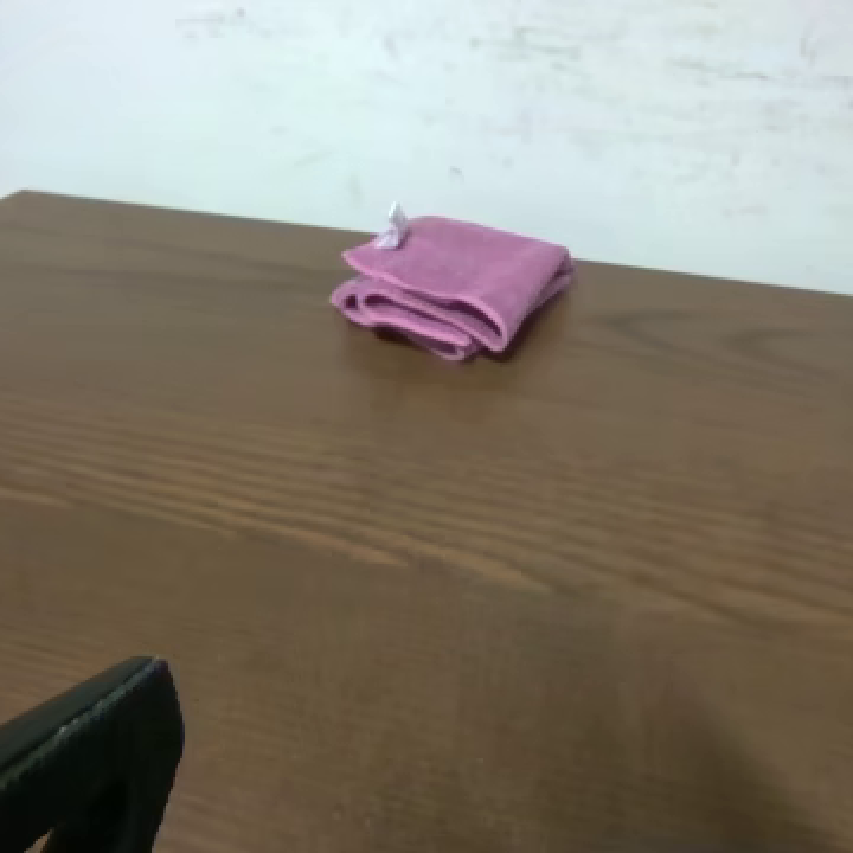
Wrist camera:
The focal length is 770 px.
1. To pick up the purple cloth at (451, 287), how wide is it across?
11.7 centimetres
